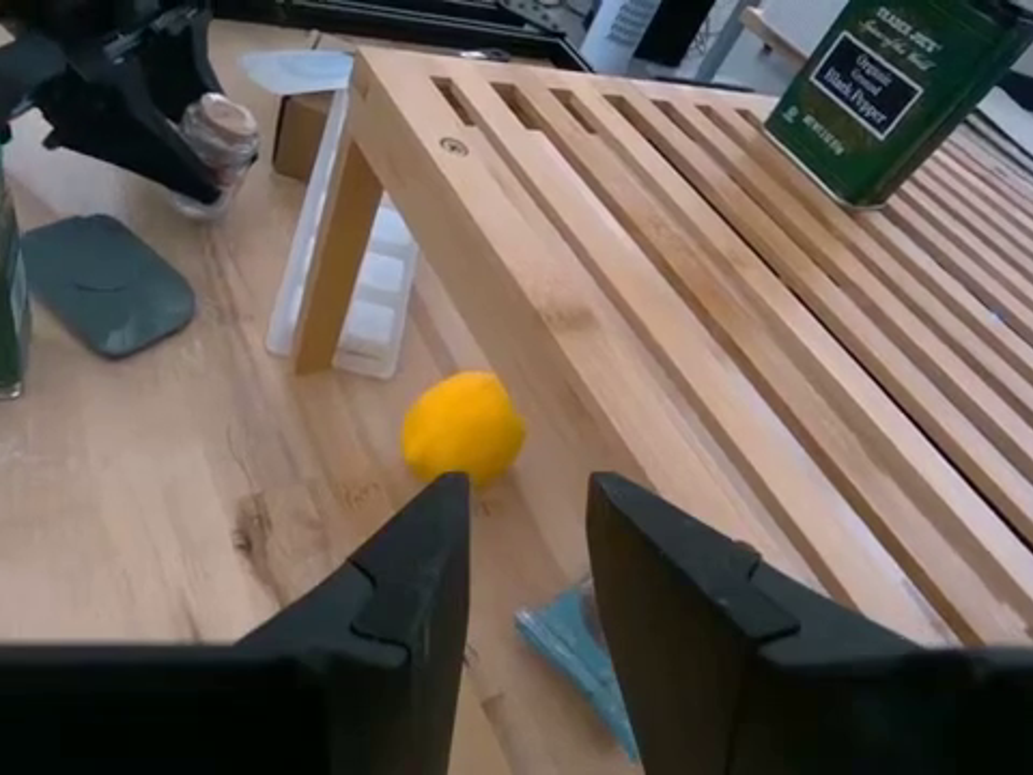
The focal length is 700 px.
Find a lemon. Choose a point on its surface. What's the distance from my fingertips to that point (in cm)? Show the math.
Where the fingertips would meet: pixel (537, 502), depth ≈ 10.9 cm
Lemon: pixel (461, 427), depth ≈ 31.1 cm
Forward = object depth - fingertip depth = 31.1 - 10.9 = 20.2 cm
Right of the fingertips ≈ -1.4 cm
Down from the fingertips ≈ 0.1 cm
Total distance = √(forward² + right² + down²) = √(20.2² + (-1.4)² + 0.1²) = 20.2 cm
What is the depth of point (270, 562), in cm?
28.7
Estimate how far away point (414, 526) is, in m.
0.08
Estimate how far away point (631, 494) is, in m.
0.09
